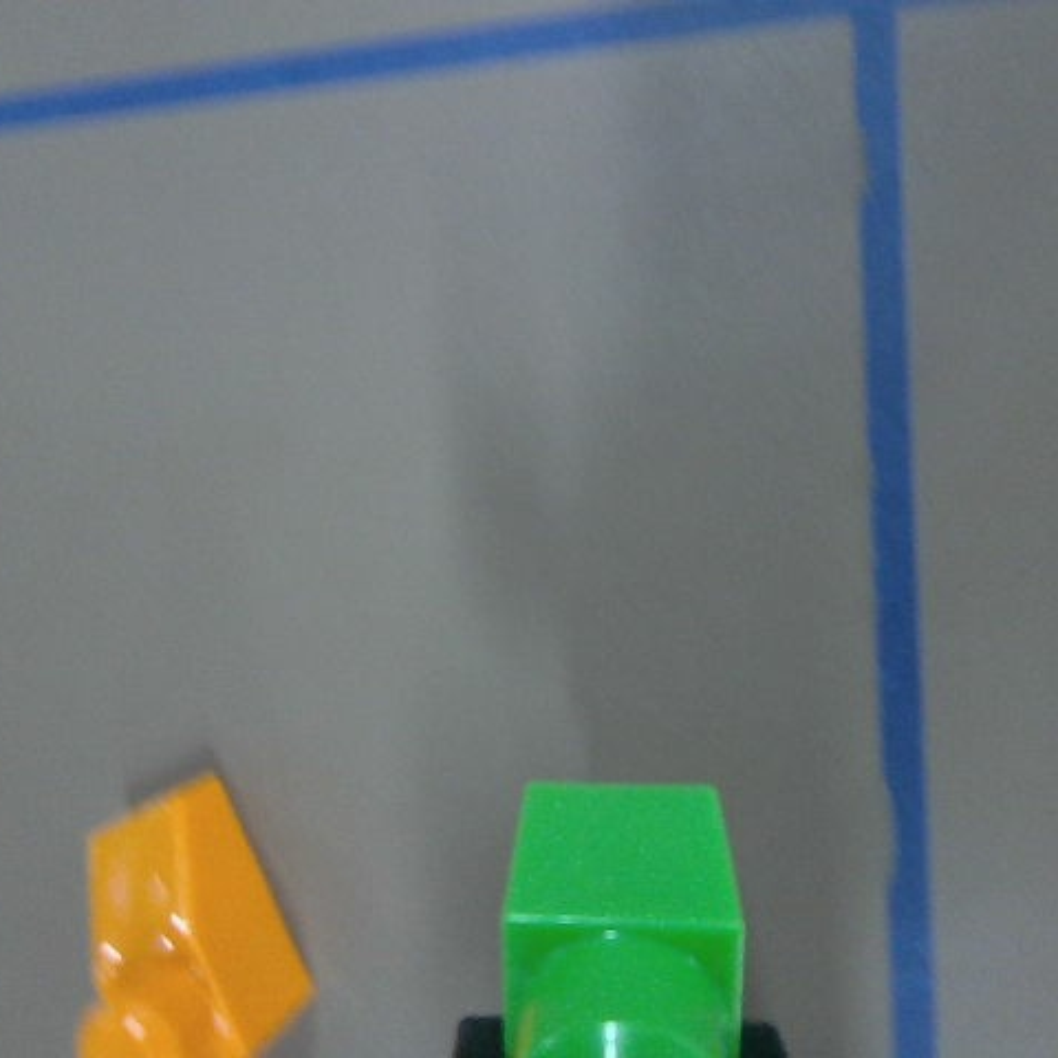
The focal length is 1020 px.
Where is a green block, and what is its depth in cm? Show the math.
Location: (622, 915)
Endpoints: (503, 920), (741, 920)
Size in the image = 741 - 503 = 238 px
Real size ≈ 3.1 cm
Depth = focal length * real size / size in the image = 1020 * 3.1 / 238 = 13.3 cm
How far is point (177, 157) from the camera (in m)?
0.283
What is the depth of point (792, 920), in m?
0.249
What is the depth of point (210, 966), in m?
0.246
